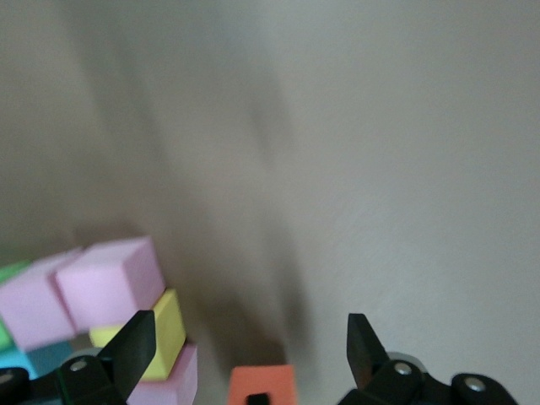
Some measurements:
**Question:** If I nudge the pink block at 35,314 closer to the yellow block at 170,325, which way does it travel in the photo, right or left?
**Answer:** right

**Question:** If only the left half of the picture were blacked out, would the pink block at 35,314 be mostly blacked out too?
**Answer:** yes

